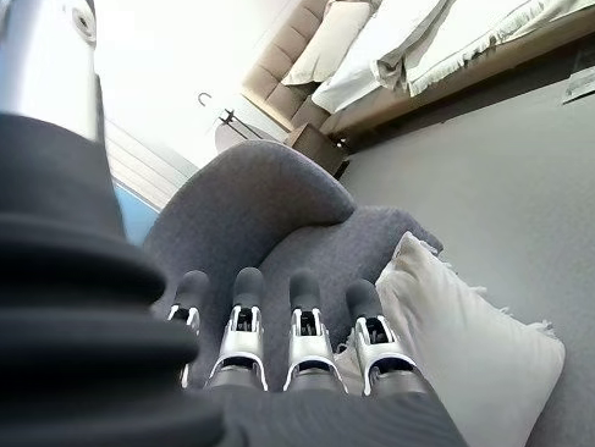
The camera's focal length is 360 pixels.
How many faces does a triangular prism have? Five faces
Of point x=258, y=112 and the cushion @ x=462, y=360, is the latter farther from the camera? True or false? false
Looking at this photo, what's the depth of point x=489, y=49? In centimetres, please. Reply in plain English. The distance from the camera to point x=489, y=49 is 132.6 cm.
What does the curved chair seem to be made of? It seems to be covered in a woven grey fabric.
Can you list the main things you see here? I can see a grey armchair, a white cushion with tassels, a bed with a padded headboard and pillow, and a robotic hand.
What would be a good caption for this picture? Robot hand by a bedroom armchair
